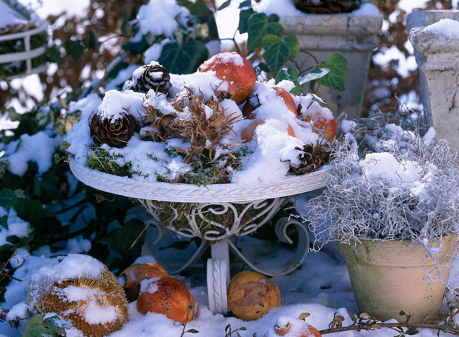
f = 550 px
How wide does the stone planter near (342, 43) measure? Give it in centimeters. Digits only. 21.6
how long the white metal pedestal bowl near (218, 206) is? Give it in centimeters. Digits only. 34.1
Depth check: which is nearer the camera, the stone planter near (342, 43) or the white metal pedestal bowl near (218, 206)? white metal pedestal bowl
